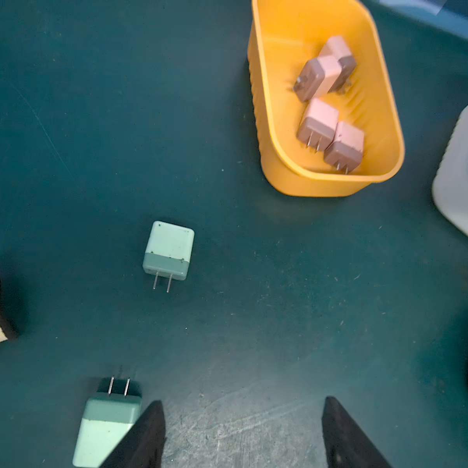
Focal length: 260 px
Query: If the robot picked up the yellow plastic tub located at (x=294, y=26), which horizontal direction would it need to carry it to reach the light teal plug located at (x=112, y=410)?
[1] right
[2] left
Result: 2
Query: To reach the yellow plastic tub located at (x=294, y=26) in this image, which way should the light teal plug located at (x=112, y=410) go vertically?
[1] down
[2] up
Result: 2
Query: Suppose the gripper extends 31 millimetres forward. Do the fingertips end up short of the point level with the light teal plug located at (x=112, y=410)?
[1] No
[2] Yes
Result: 2
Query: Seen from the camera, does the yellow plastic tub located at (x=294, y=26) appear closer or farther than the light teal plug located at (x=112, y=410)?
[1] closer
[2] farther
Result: 2
